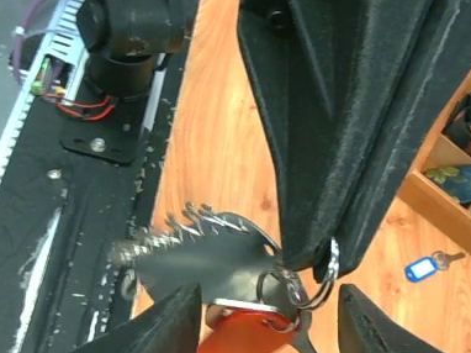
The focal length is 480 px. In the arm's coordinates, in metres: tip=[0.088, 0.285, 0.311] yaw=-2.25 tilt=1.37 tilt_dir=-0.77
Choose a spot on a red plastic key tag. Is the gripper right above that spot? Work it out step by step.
Red plastic key tag: at (247, 335)
Spot straight below the gripper: (267, 295)
Gap right in the image: about -0.010 m
Gap up in the image: about -0.016 m
Image right, in the arm's axes = (cos(yaw), sin(yaw)) = (cos(-2.25), sin(-2.25)) = (-0.628, -0.778)
Image up, in the arm's axes = (-sin(yaw), cos(yaw)) = (0.778, -0.628)
Move = gap right * image right + gap up * image up = -0.010 * (-0.628, -0.778) + (-0.016) * (0.778, -0.628) = (-0.006, 0.018) m
Target = tip + move = (0.088, 0.285) + (-0.006, 0.018) = (0.082, 0.303) m
Length of the move = sqrt((-0.006)^2 + 0.018^2) = 0.019 m
Lined up (within 0.02 m)? 0.019 < 0.02, so yes
